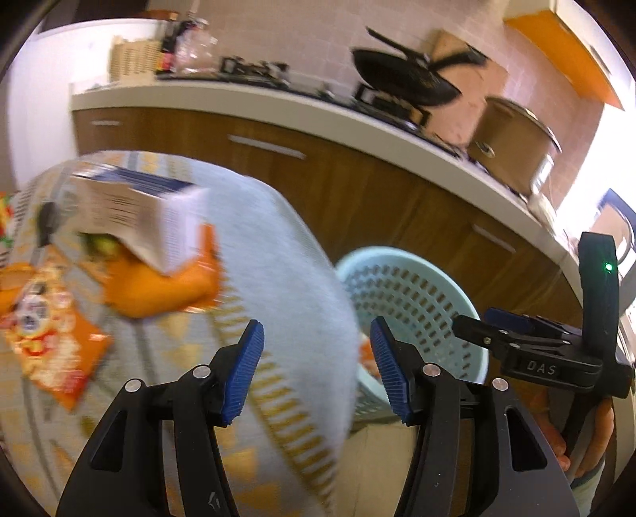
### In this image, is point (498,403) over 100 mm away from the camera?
no

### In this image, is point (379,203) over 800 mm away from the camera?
no

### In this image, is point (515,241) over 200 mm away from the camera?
yes

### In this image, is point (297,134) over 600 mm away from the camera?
no

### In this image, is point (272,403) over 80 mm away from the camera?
yes

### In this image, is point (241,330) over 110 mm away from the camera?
yes

